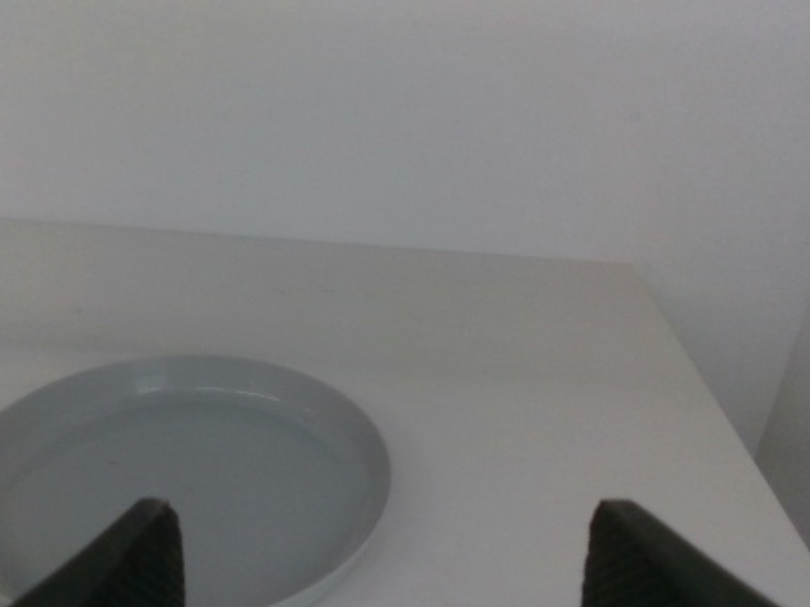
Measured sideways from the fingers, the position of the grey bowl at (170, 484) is 3.5 inches left.
